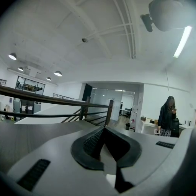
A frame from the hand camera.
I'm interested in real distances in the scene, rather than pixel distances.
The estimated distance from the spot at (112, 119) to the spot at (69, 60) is 5.54m.
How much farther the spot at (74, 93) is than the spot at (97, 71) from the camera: 1.18m.
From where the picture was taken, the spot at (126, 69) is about 2.26m away.
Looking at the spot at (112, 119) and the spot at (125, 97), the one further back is the spot at (125, 97).
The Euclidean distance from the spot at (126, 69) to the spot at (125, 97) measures 4.22m.
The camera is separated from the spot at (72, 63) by 4.03m.
